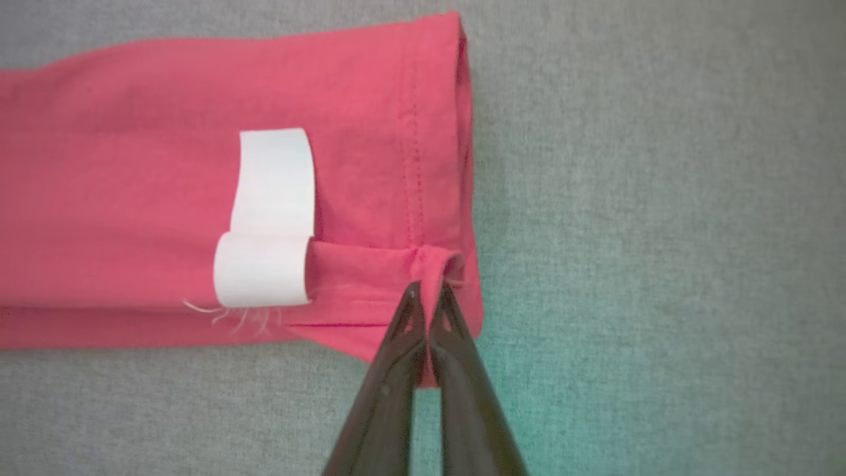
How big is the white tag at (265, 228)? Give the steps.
Physical span ≈ 5.9 cm
Endpoints: (259, 306), (273, 130)
Span in the image = √((273 - 259)² + (306 - 130)²) = 177 px
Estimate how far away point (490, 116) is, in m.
0.127
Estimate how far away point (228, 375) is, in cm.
12.0
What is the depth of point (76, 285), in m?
0.103
